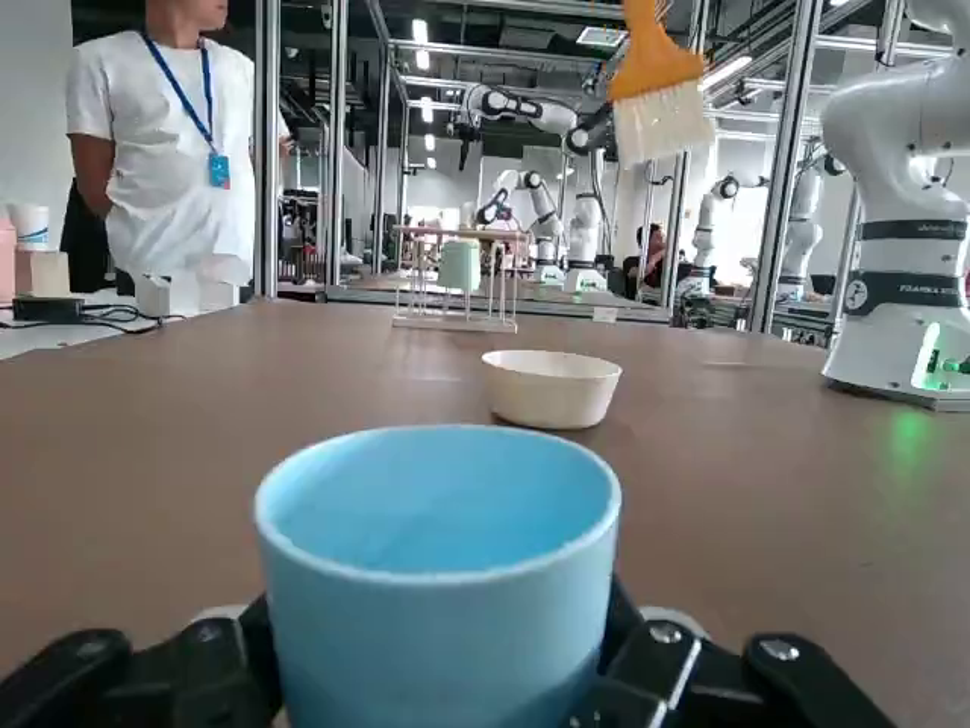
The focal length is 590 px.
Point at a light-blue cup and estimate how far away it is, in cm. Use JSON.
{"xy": [440, 557], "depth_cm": 15.0}
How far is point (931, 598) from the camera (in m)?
0.253
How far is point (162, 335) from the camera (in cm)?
77.6
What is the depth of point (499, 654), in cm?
8.7
